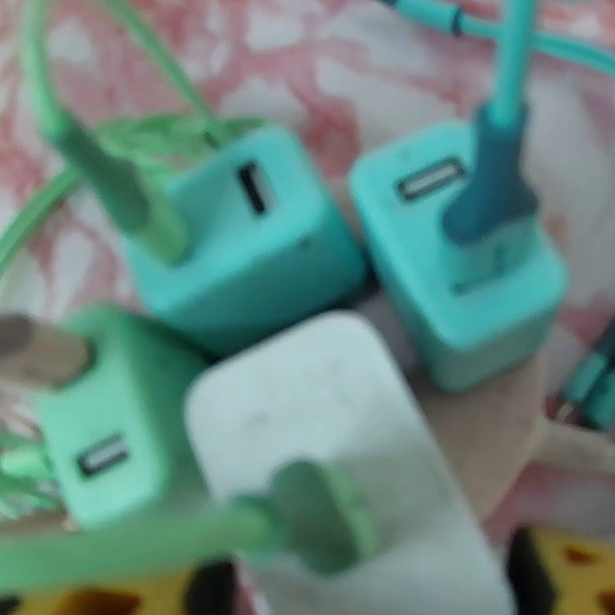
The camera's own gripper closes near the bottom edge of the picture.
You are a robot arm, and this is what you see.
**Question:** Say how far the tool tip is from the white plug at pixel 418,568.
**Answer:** 0.015 m.

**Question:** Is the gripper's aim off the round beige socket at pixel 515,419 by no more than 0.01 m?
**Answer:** Nope.

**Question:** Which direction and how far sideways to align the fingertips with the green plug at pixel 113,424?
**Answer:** Left by 0.047 m.

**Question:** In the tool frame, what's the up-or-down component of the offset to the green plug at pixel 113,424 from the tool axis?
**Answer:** Up by 0.012 m.

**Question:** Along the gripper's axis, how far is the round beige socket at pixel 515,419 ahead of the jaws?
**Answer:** 0.036 m.

